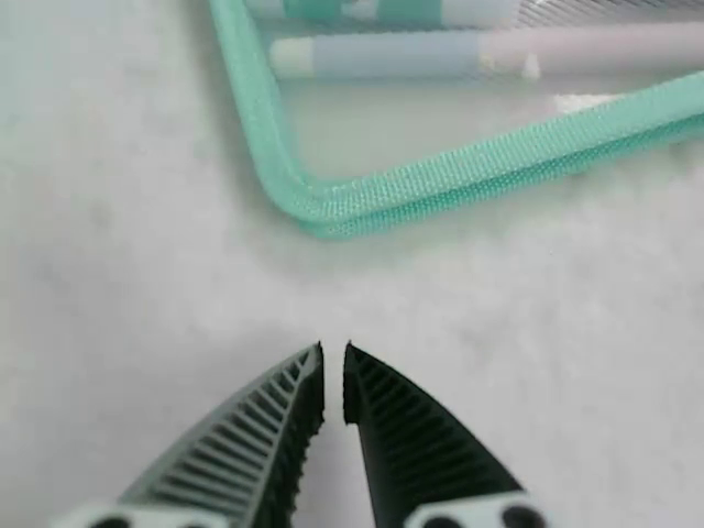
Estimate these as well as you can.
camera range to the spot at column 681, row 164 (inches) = 7.3
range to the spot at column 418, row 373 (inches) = 7.0
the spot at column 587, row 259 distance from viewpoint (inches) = 7.2
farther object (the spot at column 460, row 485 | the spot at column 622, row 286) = spot at column 622, row 286
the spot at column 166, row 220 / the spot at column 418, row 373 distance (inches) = 4.3
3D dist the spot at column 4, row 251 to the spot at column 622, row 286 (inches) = 9.1
